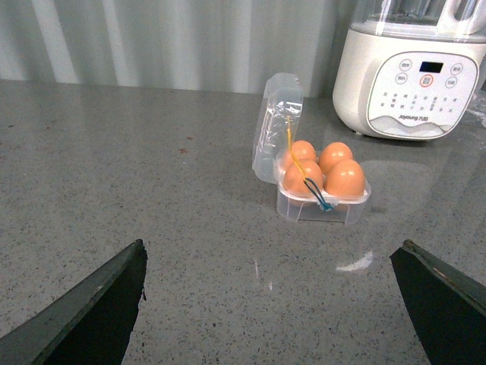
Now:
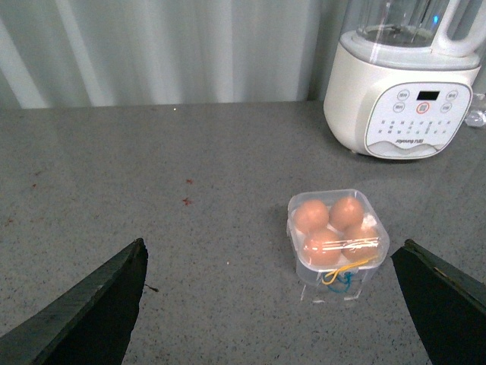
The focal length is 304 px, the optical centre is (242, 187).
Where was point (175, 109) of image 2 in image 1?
[192, 93]
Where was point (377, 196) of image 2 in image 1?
[376, 166]
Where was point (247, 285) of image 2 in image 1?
[223, 213]
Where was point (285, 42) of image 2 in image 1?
[301, 36]
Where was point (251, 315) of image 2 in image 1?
[221, 235]
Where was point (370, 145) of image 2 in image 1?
[373, 120]
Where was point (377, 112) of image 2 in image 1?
[379, 83]
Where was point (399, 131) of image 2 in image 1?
[402, 106]
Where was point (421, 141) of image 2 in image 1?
[426, 119]
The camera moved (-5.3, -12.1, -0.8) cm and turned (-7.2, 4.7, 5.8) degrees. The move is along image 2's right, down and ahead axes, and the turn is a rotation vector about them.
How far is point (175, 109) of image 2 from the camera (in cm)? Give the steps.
Same point in image 1: (192, 93)
Lens distortion: small
Without the rotation = (192, 93) rotated by (7.2, -4.7, -5.8) degrees = (151, 54)
Parallax in y = 54 - 109 = -55 px
Pixels from centre = 54 - 187 = -133 px
Depth = (focal length × move down - pixels from centre × move ahead) / parallax = (304 × (-12.1) - (-133) × (-0.8)) / (-55) = (-3678.4 - 106.4) / (-55) = -3784.8 / (-55) = 68.8 cm
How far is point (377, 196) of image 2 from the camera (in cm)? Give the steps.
Same point in image 1: (376, 166)
Lens distortion: small
Without the rotation = (376, 166) rotated by (7.2, -4.7, -5.8) degrees = (345, 116)
Parallax in y = 116 - 196 = -80 px
Pixels from centre = 116 - 187 = -71 px
Depth = (focal length × move down - pixels from centre × move ahead) / parallax = (304 × (-12.1) - (-71) × (-0.8)) / (-80) = (-3678.4 - 56.8) / (-80) = -3735.2 / (-80) = 46.7 cm
